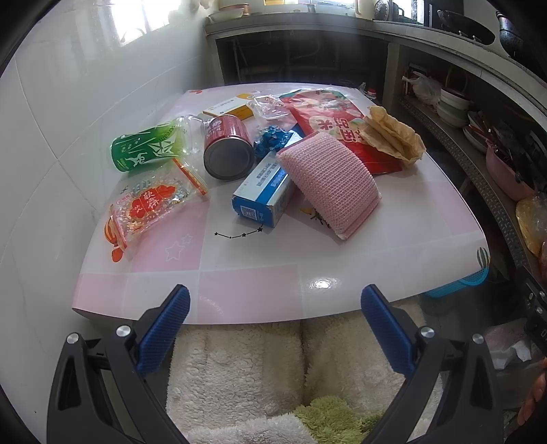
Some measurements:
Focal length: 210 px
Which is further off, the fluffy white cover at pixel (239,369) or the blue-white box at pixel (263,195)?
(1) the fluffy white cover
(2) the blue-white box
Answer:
(2)
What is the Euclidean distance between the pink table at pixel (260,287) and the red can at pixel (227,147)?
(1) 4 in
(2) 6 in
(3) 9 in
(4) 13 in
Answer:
(2)
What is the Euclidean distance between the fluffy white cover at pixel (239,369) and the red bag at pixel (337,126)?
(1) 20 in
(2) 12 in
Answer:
(2)
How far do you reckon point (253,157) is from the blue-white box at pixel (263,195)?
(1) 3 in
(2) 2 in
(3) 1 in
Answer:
(1)
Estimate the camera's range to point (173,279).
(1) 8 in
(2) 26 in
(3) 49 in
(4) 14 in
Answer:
(1)
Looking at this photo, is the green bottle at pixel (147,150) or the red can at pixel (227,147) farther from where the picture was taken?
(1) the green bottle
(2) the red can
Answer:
(1)
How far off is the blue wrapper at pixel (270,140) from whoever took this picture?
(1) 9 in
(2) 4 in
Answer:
(1)
